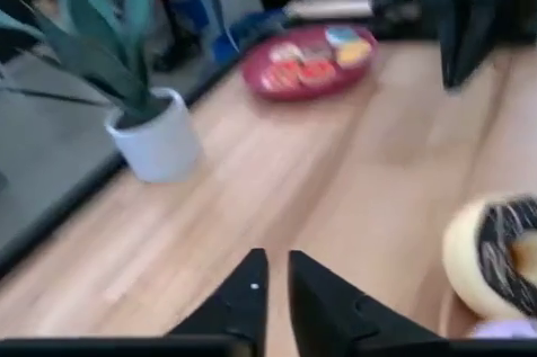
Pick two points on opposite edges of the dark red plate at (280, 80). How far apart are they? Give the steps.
Real size: about 19.0 cm
Edges: (243, 69), (373, 55)
Size in pixels = sqrt((373 - 243)^2 + (69 - 55)^2) = 131 px
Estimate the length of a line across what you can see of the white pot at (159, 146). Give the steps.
Real size: about 8.9 cm
Edges: (125, 157), (191, 121)
Size in pixels = sqrt((191 - 125)^2 + (157 - 121)^2) = 75 px
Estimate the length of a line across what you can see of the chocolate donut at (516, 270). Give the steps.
Real size: about 7.2 cm
Edges: (517, 196), (517, 317)
Size in pixels = 317 - 196 = 121 px
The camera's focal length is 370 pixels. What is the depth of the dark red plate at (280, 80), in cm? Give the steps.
Distance from the camera = focal length * real size / size in pixels = 370 * 19.0 / 131 = 53.7 cm
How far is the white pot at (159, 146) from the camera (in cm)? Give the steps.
Distance from the camera = focal length * real size / size in pixels = 370 * 8.9 / 75 = 43.9 cm
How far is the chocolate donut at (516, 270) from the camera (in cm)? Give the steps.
Distance from the camera = focal length * real size / size in pixels = 370 * 7.2 / 121 = 22.0 cm
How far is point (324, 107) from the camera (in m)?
0.475
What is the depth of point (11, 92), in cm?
385.4
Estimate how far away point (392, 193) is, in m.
0.343
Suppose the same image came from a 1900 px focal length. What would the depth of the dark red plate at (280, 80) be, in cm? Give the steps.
Distance from the camera = focal length * real size / size in pixels = 1900 * 19.0 / 131 = 275.6 cm
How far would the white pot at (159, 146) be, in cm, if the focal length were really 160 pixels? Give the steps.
Distance from the camera = focal length * real size / size in pixels = 160 * 8.9 / 75 = 19.0 cm
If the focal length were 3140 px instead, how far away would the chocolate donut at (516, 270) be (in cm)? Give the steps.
Distance from the camera = focal length * real size / size in pixels = 3140 * 7.2 / 121 = 186.8 cm
